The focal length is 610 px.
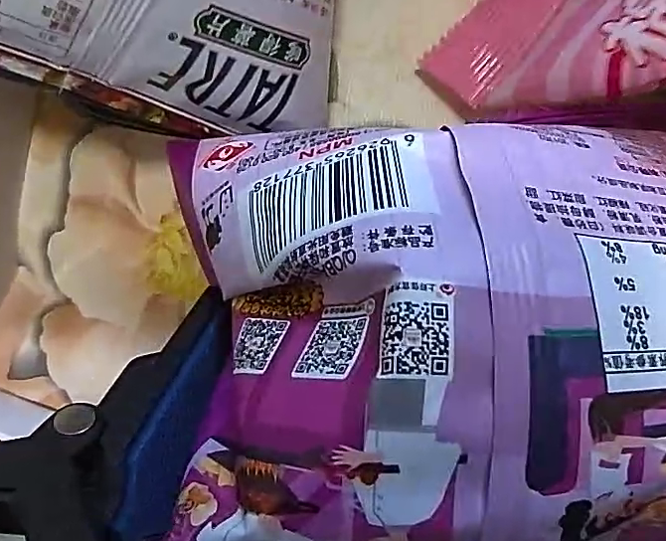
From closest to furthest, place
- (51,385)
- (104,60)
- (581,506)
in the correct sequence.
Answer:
(581,506)
(104,60)
(51,385)

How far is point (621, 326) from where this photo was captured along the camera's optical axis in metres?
0.083

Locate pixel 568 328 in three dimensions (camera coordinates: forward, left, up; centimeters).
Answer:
(8.3, -3.3, -0.9)

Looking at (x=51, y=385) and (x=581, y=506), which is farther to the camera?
(x=51, y=385)

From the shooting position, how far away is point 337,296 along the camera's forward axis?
92 millimetres

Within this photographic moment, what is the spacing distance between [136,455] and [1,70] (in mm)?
88

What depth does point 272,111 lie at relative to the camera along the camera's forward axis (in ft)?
0.466

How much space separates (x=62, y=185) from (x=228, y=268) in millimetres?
85

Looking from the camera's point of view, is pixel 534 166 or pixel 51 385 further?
pixel 51 385

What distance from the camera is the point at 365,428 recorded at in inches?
3.27

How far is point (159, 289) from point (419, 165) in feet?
0.294

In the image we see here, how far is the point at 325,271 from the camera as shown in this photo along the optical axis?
92 mm

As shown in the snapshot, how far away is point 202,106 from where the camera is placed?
0.443ft

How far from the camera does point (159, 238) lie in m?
0.157

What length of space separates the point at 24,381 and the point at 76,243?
0.041 meters

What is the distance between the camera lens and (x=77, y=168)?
15.8 cm

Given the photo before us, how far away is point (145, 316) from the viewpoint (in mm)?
156

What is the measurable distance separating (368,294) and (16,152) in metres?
0.116

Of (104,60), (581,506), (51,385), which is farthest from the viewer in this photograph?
(51,385)

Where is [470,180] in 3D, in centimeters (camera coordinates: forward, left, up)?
(9.1, -2.1, 1.4)

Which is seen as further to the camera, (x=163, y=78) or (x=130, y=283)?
(x=130, y=283)

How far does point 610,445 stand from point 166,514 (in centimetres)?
6.5

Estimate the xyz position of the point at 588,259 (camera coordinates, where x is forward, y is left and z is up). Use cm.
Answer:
(8.7, -3.9, 0.1)
